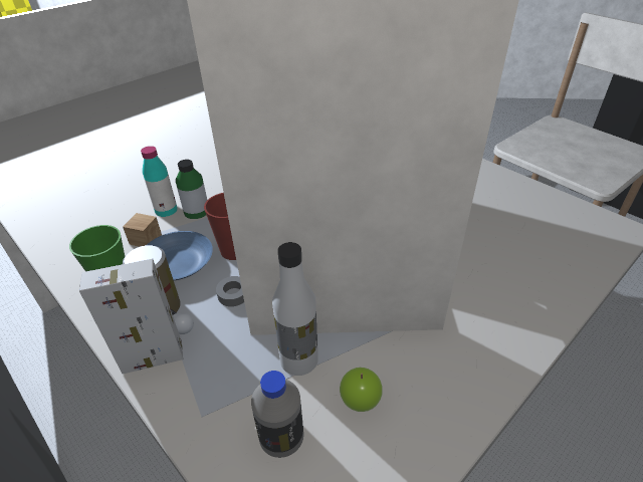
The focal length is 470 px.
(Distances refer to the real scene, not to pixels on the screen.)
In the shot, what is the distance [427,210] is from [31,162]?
1083 mm

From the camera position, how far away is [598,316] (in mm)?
1719

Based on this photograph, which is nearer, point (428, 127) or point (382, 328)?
point (428, 127)

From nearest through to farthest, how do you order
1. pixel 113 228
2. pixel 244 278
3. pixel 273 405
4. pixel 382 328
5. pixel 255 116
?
pixel 255 116
pixel 273 405
pixel 244 278
pixel 382 328
pixel 113 228

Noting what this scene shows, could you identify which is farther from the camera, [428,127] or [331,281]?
[331,281]

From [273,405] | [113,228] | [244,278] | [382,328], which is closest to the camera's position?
[273,405]

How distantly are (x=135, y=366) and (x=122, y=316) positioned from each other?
0.368 ft

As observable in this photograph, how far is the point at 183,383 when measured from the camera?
71.6 centimetres

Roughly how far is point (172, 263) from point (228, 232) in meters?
0.14

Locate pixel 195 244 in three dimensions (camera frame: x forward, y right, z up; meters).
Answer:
(0.941, -0.251, -0.007)

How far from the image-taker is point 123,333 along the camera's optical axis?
675mm

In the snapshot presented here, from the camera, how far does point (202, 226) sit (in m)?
1.00

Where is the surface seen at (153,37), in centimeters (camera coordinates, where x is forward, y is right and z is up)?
(159.4, -56.8, 68.7)

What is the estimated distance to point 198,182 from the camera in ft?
3.20

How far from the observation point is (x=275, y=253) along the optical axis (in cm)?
66.3

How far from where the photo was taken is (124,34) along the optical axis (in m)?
1.52

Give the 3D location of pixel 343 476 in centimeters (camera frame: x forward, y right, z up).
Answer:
(60.7, 2.8, -30.3)

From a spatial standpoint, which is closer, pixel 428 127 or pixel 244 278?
pixel 428 127

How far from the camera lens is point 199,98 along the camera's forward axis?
1491 millimetres

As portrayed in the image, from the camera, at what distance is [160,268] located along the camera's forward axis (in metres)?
0.74

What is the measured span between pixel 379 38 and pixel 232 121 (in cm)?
18.1

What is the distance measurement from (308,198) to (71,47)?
1.24 meters

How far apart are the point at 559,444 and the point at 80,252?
1.36m
